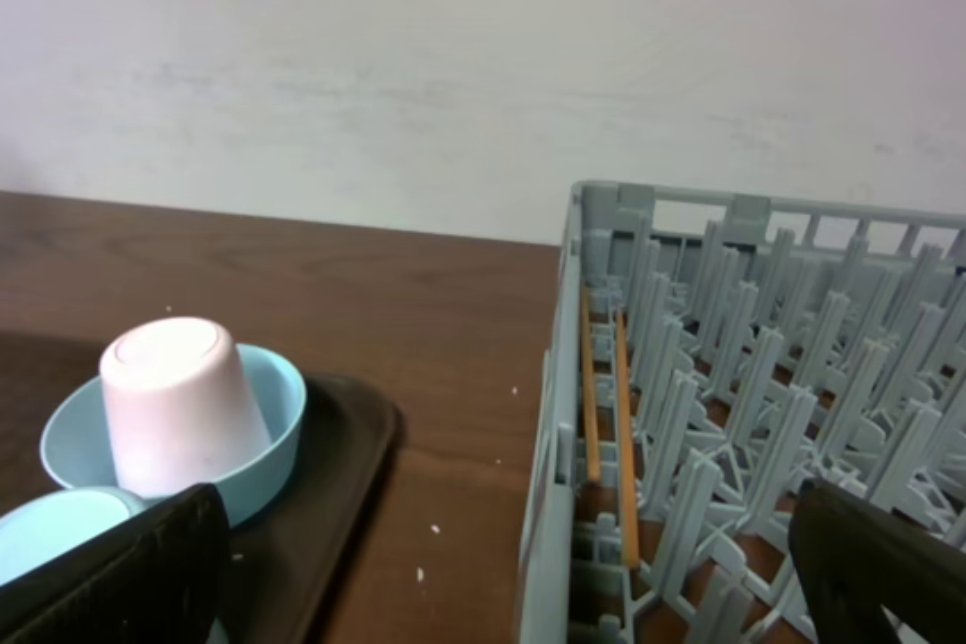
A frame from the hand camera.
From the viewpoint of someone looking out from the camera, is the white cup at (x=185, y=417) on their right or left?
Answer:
left
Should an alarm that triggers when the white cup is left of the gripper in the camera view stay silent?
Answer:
no
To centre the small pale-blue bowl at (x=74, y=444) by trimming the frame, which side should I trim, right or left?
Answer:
right
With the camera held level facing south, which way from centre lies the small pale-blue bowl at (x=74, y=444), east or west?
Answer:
east
